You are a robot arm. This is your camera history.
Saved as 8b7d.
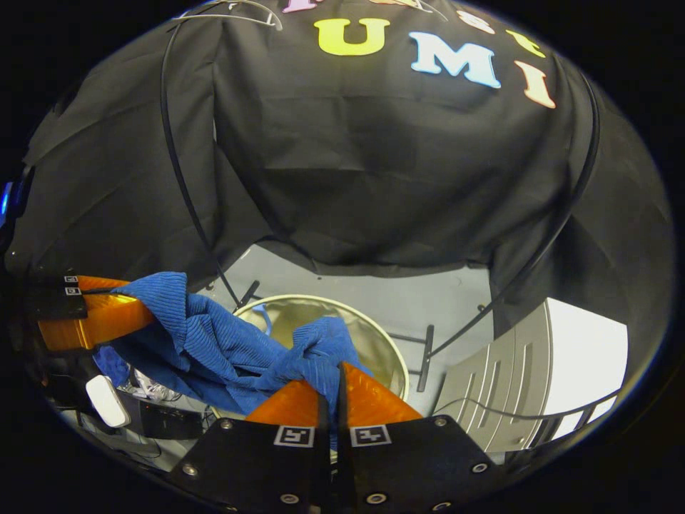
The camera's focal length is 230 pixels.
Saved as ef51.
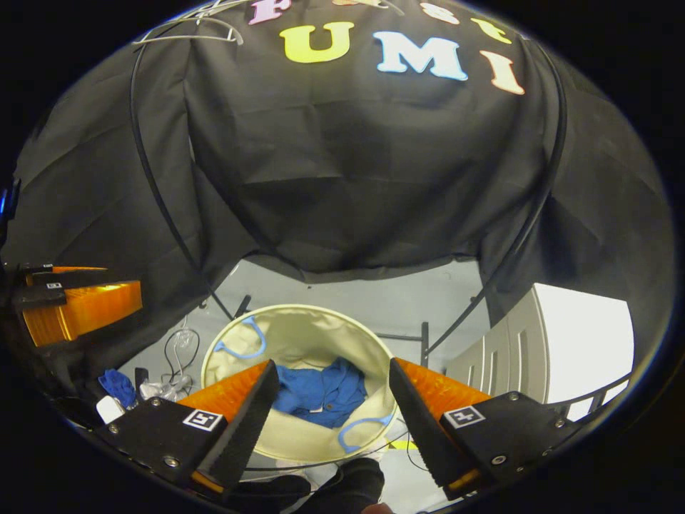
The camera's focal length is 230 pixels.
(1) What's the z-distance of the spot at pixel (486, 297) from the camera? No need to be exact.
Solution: 0.96 m
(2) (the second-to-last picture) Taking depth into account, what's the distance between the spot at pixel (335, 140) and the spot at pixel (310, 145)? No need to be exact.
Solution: 0.10 m
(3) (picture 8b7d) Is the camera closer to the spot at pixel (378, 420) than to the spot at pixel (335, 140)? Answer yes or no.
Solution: Yes
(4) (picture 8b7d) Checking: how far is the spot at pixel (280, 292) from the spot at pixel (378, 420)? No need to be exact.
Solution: 1.02 m
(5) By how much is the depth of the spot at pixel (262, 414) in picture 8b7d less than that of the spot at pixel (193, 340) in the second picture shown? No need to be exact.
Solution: 0.79 m
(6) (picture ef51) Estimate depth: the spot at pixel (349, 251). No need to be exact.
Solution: 1.03 m
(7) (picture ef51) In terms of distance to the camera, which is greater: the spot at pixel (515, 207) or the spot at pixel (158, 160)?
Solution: The spot at pixel (515, 207)
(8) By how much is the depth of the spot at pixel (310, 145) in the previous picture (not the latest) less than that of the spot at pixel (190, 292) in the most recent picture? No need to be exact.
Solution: 0.23 m
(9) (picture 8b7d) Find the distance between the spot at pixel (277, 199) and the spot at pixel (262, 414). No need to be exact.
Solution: 0.97 m
